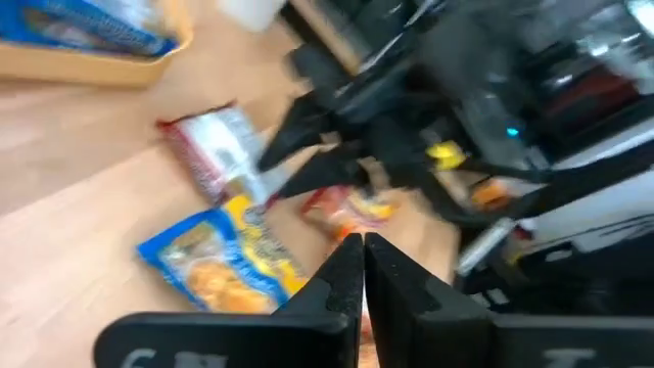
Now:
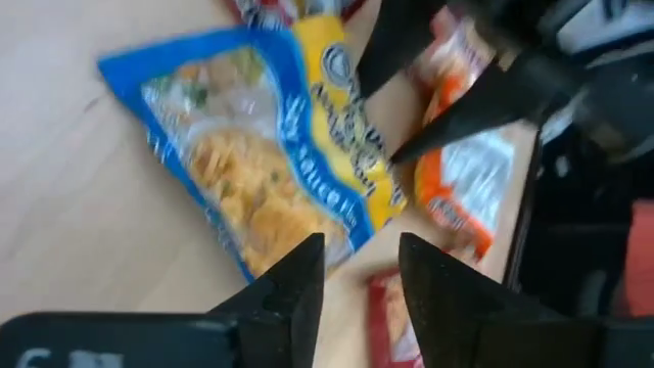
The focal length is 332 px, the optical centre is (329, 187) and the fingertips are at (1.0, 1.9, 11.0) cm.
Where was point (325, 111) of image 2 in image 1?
[249, 242]
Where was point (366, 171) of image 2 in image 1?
[276, 265]
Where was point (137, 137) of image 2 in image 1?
[157, 279]
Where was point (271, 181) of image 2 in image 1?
[227, 282]
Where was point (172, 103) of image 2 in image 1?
[173, 257]
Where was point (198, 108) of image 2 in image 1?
[187, 256]
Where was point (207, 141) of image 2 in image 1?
[194, 270]
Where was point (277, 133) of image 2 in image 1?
[225, 258]
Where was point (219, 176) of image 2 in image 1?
[202, 286]
